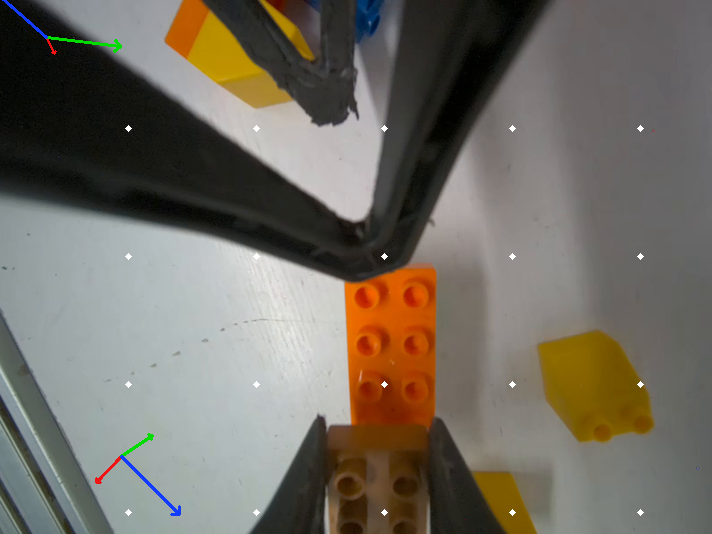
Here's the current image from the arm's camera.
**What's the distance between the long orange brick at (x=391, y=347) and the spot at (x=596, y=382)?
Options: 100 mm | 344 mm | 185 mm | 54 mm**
100 mm

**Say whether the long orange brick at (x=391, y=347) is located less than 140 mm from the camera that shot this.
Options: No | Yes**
Yes

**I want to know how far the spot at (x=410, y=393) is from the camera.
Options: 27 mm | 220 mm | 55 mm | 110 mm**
110 mm

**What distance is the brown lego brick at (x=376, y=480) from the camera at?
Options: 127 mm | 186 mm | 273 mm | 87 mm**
87 mm

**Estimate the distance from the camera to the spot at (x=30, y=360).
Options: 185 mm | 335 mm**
185 mm

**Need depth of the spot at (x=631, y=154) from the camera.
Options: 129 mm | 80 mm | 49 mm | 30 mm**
129 mm

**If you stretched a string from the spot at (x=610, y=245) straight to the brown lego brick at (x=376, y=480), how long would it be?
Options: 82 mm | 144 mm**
144 mm

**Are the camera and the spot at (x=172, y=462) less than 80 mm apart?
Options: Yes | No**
No

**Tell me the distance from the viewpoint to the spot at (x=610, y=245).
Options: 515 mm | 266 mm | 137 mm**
137 mm

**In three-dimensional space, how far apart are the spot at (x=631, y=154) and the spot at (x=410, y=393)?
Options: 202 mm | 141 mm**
141 mm

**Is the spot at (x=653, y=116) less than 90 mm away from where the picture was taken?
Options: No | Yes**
No

